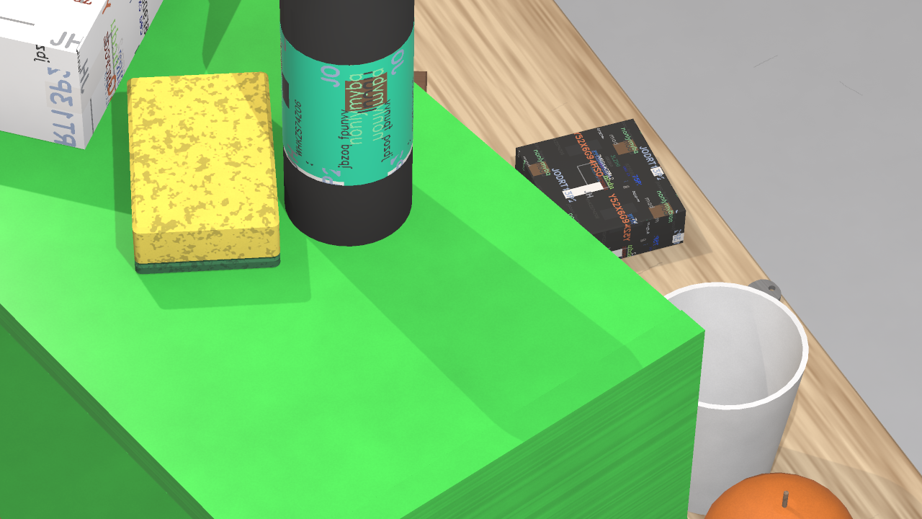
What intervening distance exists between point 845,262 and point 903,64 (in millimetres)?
256

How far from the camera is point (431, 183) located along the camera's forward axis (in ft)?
5.678

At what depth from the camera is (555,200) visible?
6.696 feet

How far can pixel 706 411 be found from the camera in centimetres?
184.3

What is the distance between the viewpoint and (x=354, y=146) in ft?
5.429

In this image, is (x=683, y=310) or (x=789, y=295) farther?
(x=789, y=295)

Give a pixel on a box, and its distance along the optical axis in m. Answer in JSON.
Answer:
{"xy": [608, 187], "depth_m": 2.049}

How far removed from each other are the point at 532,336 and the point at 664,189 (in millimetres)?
400

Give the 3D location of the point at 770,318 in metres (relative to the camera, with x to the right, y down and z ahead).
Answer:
(0.160, 0.030, 1.898)

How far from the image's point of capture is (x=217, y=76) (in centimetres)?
173.6

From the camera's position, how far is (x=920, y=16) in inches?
131.16

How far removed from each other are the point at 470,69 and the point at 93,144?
45.0 centimetres

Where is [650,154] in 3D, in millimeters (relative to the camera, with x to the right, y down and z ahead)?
(107, -59, 2067)

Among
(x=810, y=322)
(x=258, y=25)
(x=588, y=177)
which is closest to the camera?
(x=258, y=25)

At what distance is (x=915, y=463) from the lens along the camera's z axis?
2.962 metres

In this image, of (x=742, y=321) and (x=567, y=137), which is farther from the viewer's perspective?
(x=567, y=137)

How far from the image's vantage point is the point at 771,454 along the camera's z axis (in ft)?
6.226

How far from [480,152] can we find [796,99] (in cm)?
153.8
